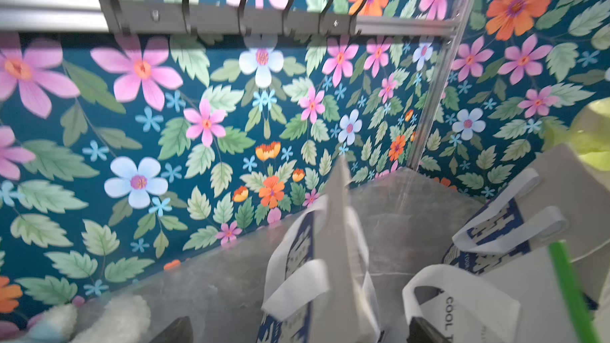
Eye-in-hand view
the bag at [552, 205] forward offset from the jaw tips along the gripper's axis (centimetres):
15.8
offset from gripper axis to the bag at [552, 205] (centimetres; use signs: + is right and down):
(27.6, 2.7)
